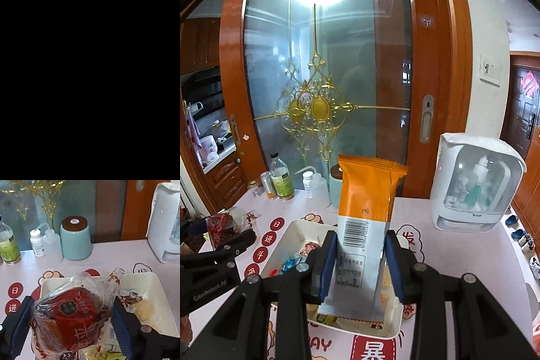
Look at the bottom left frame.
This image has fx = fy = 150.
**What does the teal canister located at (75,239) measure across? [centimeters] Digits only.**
10

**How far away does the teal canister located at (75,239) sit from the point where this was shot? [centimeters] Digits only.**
49

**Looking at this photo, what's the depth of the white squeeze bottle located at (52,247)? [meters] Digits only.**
0.50

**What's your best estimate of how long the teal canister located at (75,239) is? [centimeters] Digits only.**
16

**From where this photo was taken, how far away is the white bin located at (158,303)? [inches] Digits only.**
13

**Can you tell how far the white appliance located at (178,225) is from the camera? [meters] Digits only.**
0.40

